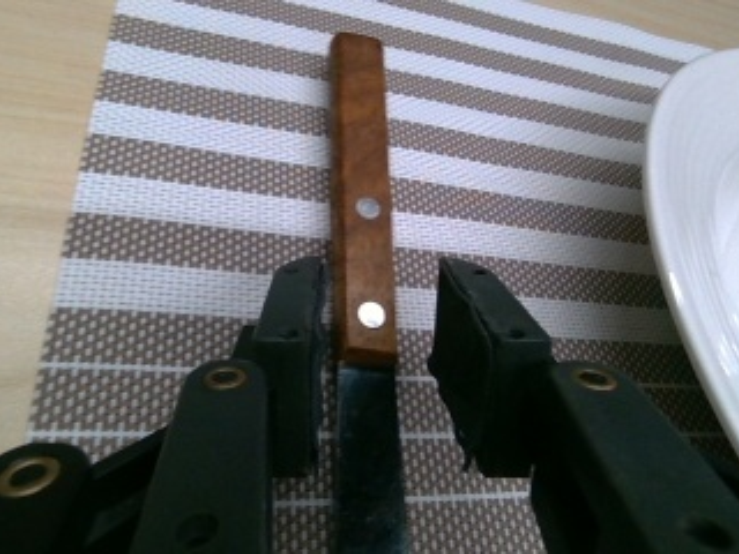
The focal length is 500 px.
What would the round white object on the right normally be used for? Serving food
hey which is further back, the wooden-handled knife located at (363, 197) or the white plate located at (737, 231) the white plate
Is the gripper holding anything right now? No, its jaws are open
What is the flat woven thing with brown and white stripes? A placemat
